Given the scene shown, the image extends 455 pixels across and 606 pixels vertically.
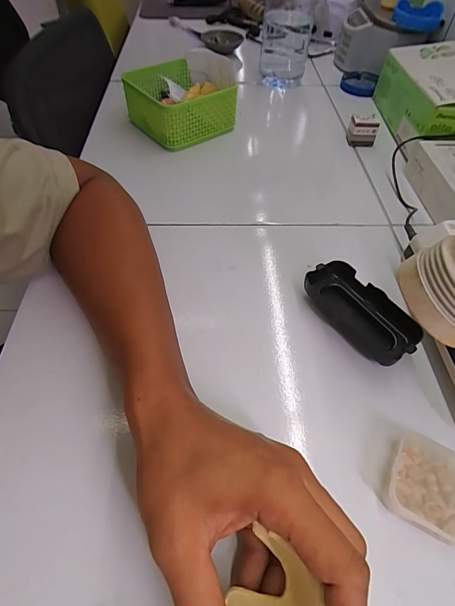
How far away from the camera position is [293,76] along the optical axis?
0.668 m

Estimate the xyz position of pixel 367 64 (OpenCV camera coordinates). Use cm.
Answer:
(27.7, -47.3, 69.5)

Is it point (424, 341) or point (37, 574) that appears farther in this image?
point (424, 341)

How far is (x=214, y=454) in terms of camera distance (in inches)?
7.52

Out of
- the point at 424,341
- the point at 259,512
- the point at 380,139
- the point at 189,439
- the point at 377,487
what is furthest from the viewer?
the point at 380,139

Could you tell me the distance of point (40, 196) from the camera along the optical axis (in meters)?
0.285

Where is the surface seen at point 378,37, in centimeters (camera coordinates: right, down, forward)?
(28.4, -50.1, 66.3)

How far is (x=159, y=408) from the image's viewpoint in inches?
8.41

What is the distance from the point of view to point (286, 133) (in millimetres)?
774

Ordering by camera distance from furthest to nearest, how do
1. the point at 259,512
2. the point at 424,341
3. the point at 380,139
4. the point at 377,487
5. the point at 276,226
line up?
the point at 380,139 → the point at 276,226 → the point at 424,341 → the point at 377,487 → the point at 259,512

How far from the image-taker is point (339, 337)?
32.7 centimetres

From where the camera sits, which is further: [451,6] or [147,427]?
[451,6]

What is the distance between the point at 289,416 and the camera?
0.918 feet

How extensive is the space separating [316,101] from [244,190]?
22.2 centimetres

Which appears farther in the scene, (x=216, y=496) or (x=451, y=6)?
(x=451, y=6)

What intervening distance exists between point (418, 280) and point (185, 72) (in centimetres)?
55.4

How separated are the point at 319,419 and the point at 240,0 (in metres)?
1.211

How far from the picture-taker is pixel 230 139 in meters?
0.568

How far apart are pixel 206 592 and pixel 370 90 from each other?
2.574 ft

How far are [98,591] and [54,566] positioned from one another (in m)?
0.032

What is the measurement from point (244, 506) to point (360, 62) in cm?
81.6

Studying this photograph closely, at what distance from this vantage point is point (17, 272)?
31.3 cm

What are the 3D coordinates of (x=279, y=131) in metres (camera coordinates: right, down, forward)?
(0.111, -0.369, 0.754)
